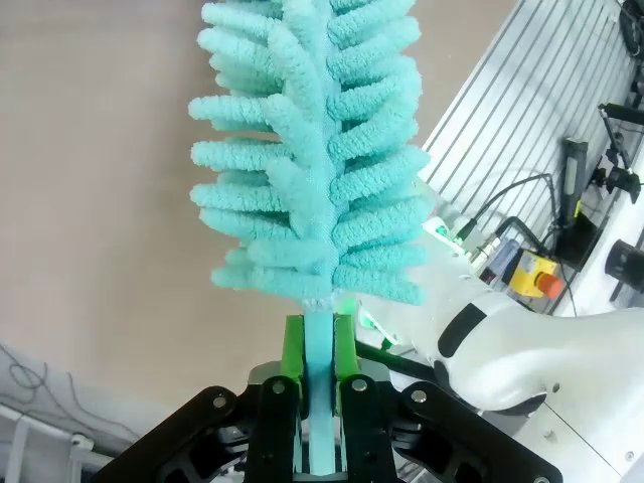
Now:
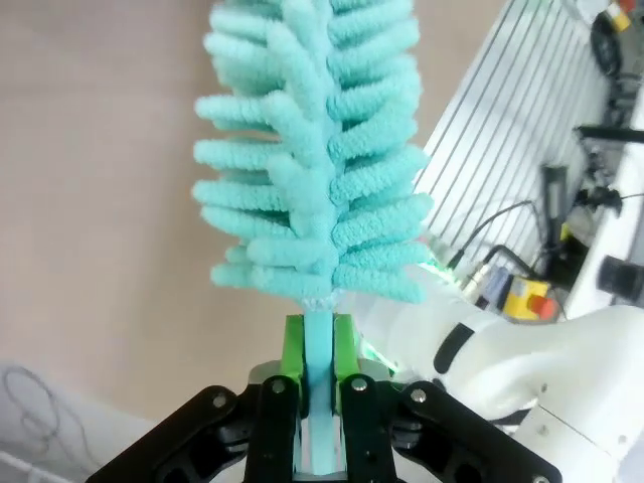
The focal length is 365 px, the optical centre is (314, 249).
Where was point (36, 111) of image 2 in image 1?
[45, 77]
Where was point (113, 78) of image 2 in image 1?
[140, 58]
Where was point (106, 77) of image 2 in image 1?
[132, 55]
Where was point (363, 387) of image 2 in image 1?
on the gripper
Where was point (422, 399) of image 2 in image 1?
on the gripper
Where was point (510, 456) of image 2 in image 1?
on the gripper
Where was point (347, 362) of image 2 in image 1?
on the gripper
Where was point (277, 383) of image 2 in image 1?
on the gripper
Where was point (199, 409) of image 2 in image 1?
on the gripper
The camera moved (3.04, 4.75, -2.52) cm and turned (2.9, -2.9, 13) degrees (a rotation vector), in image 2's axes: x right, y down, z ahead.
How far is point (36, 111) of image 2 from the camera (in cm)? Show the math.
In image 1: (45, 77)
Lens distortion: too large to triangulate
Estimated depth: about 21.9 cm
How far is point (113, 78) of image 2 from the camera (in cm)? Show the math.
In image 1: (140, 58)
Lens distortion: too large to triangulate
Estimated depth: about 24.0 cm
